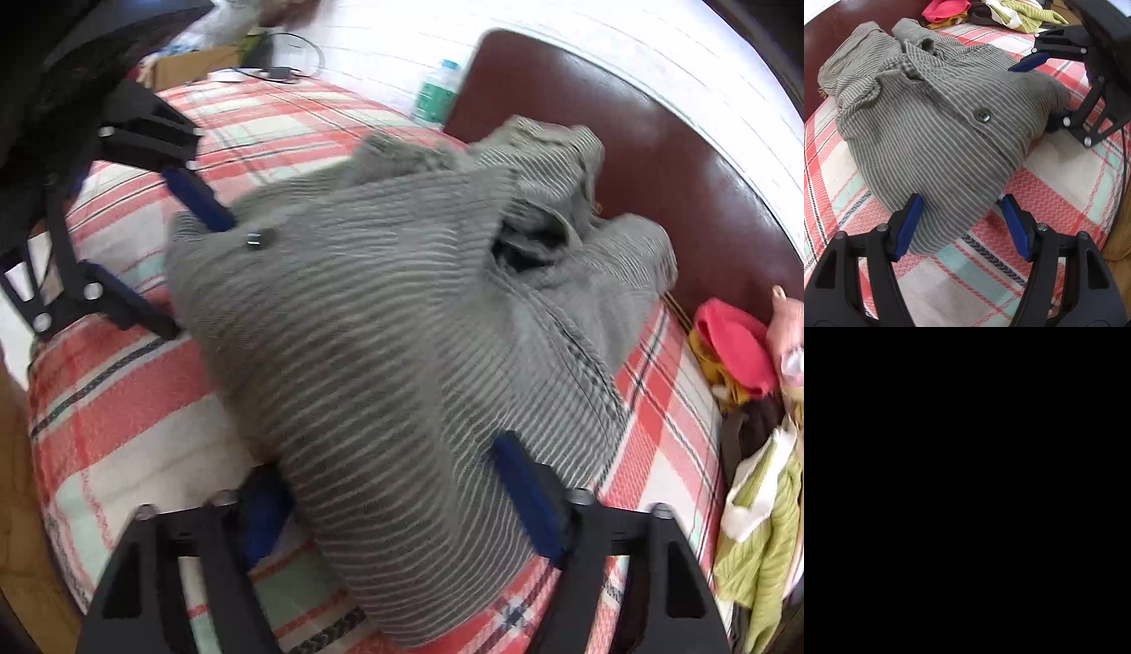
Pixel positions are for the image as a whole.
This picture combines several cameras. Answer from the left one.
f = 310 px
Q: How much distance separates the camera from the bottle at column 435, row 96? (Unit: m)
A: Its depth is about 0.426 metres.
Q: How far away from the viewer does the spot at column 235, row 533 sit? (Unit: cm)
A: Somewhere near 5.8 centimetres.
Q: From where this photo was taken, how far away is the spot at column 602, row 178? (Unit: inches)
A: I'd estimate 13.1 inches.
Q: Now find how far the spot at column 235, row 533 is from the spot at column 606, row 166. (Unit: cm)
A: roughly 52.8 centimetres
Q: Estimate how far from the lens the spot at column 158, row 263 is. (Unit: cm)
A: Somewhere near 14.1 centimetres.
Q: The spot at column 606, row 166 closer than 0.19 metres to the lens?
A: Nope
